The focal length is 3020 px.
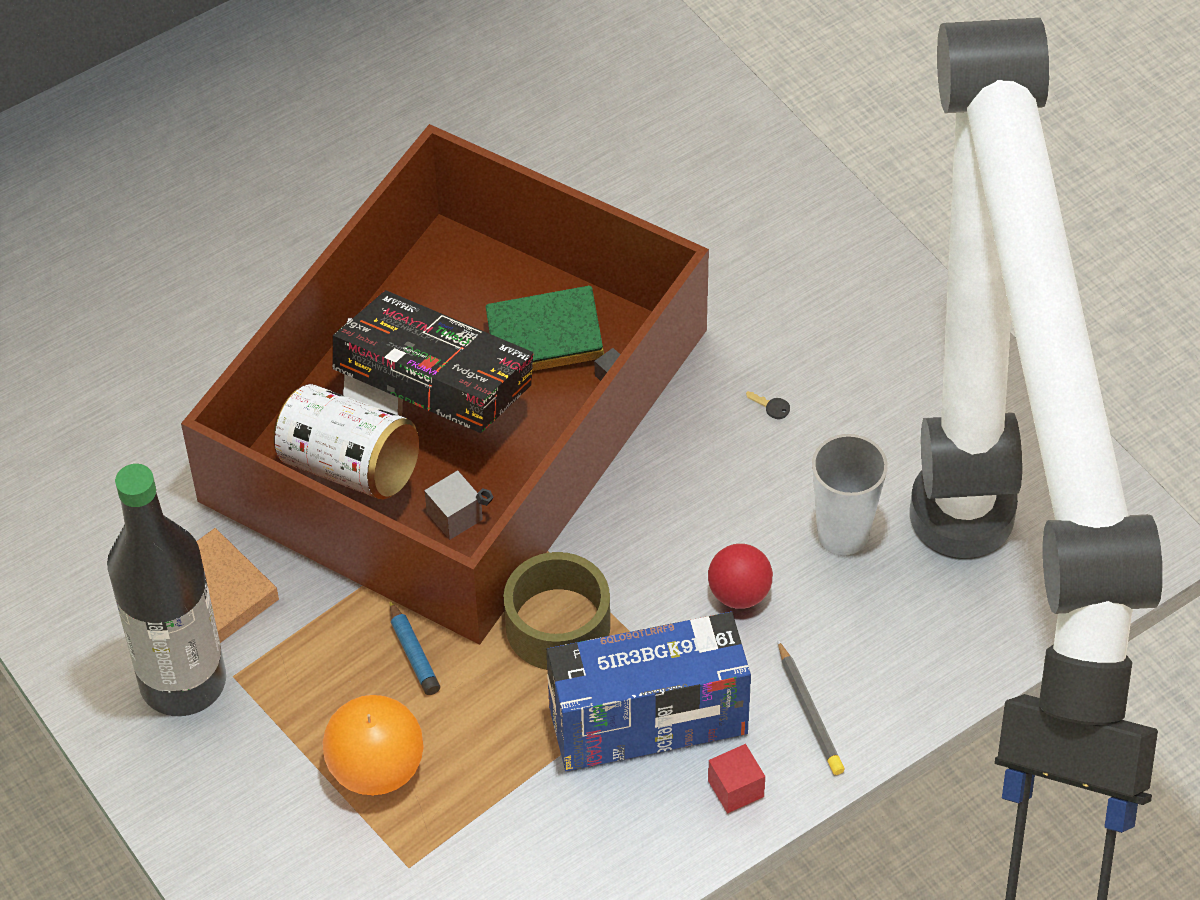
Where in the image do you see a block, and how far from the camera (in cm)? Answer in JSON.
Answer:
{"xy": [453, 505], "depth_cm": 266.2}

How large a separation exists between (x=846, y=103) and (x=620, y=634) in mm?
1618

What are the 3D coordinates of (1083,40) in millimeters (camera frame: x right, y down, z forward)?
(647, -548, 4038)

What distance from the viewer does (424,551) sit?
254.9 centimetres

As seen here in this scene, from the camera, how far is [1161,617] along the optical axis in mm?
2657

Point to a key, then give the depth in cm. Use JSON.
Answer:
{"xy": [771, 405], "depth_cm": 276.5}

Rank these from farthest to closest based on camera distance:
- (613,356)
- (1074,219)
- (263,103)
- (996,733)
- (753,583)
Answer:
(1074,219), (996,733), (263,103), (613,356), (753,583)

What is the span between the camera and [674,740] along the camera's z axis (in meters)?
2.55

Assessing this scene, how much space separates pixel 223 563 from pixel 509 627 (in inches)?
10.39

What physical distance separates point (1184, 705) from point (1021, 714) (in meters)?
1.17

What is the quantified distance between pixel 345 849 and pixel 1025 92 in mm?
833

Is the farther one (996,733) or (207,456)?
(996,733)

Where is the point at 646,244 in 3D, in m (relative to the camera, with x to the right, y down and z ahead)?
(0.042, -0.188, 2.755)

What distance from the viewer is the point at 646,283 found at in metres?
2.80

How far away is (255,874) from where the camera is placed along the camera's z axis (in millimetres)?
2497

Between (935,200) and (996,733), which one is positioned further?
(935,200)

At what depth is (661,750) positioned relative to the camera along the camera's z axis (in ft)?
8.39

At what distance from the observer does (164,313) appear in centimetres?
284.1

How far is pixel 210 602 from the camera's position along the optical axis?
8.246ft
